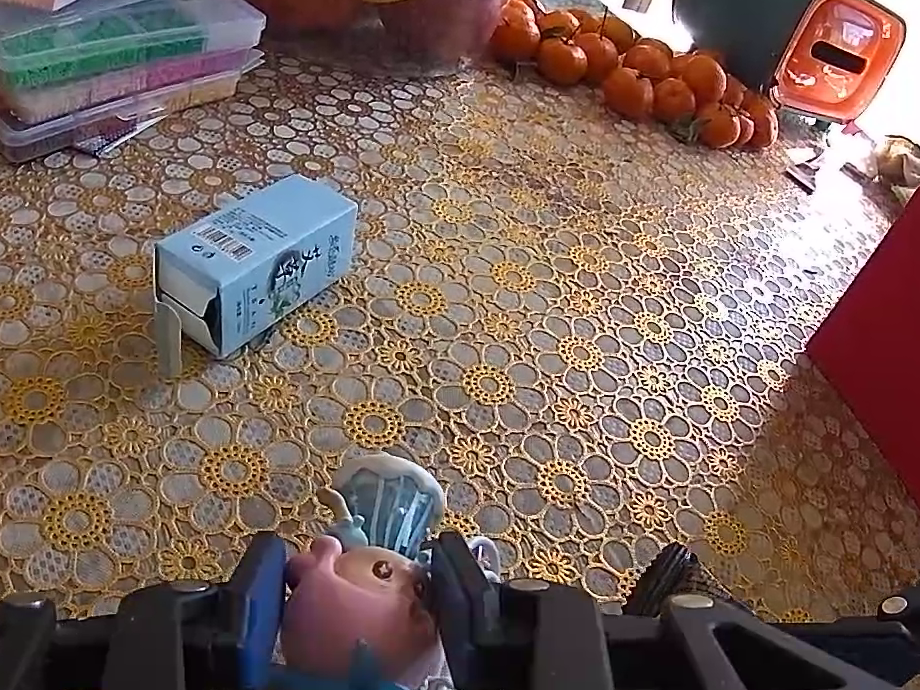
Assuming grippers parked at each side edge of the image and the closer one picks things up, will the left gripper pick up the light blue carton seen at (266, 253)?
Yes.
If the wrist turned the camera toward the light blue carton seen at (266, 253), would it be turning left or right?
Left.
